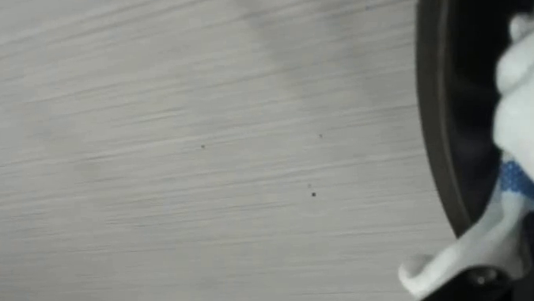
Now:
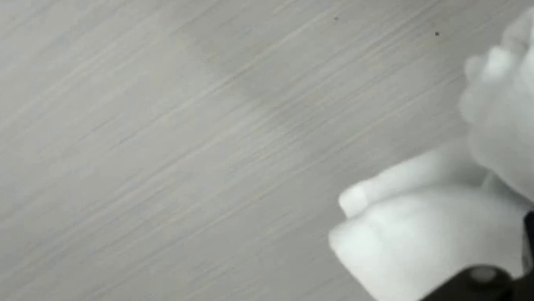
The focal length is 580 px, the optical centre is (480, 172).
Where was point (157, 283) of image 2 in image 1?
[27, 274]
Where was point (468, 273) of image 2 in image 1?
on the gripper
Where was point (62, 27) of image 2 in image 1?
out of view
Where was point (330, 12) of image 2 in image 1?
[184, 137]
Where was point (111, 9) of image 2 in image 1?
out of view
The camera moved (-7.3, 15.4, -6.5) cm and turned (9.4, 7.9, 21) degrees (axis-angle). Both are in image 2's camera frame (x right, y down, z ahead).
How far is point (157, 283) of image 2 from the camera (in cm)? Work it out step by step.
In image 1: (27, 274)
Lens distortion: small
Without the rotation = (27, 274) rotated by (-9.4, -7.9, -21) degrees = (-55, 604)
Shift in y = 604 - 283 = 321 px
Pixels from centre = 604 - 172 = 432 px
Depth = (focal length * move down - pixels from centre * move ahead) / shift = (580 * 15.4 - 432 * (-6.5)) / 321 = (8932 - (-2808)) / 321 = 11740 / 321 = 36.6 cm
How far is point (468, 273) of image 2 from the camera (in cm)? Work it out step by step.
In image 1: it moves with the camera, so can't triangulate
Depth ≈ 12.0 cm
